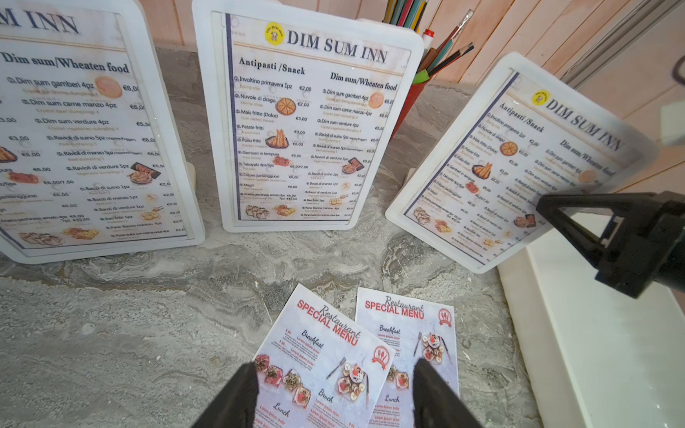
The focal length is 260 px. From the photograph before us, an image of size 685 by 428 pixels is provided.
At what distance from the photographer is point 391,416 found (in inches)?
11.12

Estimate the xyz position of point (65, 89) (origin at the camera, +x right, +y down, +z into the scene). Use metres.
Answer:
(-0.173, -0.073, 0.162)

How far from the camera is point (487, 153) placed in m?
0.276

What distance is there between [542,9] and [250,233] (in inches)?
24.67

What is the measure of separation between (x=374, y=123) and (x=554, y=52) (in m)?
0.583

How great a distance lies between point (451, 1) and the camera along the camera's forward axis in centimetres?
46.0

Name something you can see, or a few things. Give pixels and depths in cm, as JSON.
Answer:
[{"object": "menu holders", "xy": [214, 105], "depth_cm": 20.6}]

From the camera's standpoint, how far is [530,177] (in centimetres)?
27.4

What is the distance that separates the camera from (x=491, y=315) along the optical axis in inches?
14.45

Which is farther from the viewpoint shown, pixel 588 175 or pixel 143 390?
pixel 588 175

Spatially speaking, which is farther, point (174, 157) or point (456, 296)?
point (456, 296)

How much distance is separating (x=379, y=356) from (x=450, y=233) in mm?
171

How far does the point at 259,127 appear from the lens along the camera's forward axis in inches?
8.96

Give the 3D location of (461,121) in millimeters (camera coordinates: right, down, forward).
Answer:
(119, -86, 271)

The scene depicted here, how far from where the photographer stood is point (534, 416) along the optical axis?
0.328m

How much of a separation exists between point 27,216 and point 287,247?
229mm

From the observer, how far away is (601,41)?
569 mm
